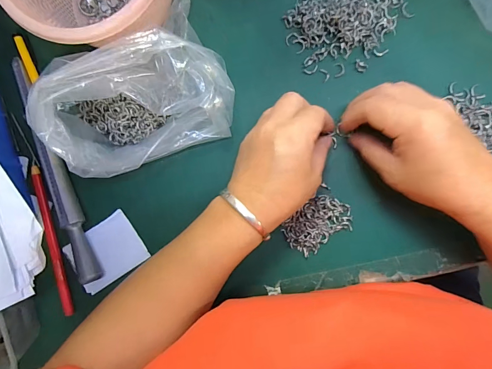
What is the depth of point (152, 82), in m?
0.238
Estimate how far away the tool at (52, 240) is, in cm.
33.4
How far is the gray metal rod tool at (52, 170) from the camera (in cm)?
32.6
